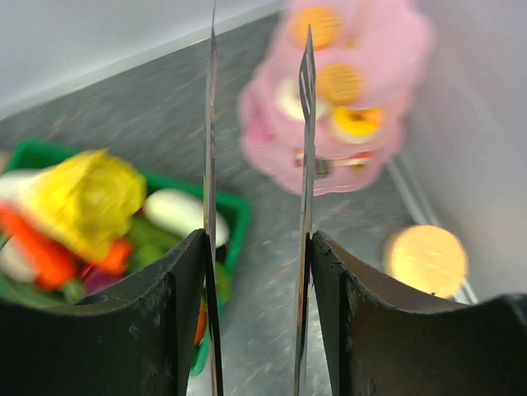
If the camera rolled a full turn around its lens axis, which side of the image would the pale yellow disc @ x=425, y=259 be on, left or right? right
Is the pale yellow disc closer to the image's right edge than to its left edge? yes
